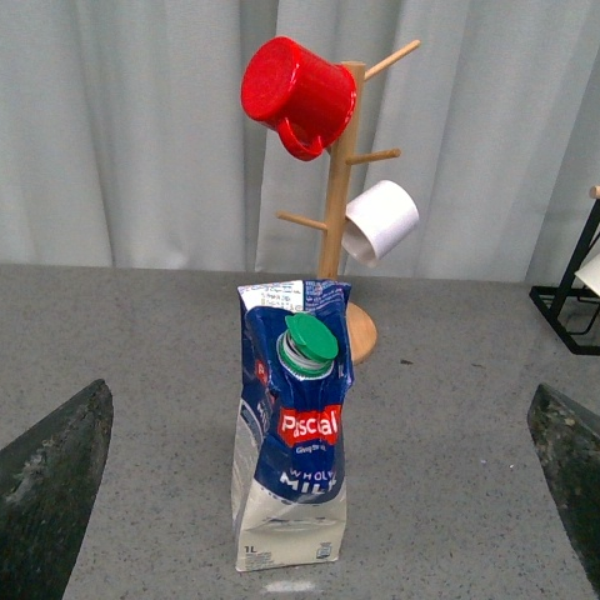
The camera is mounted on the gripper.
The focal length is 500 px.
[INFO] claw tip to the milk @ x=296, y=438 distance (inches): 6
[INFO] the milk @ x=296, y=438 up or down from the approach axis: down
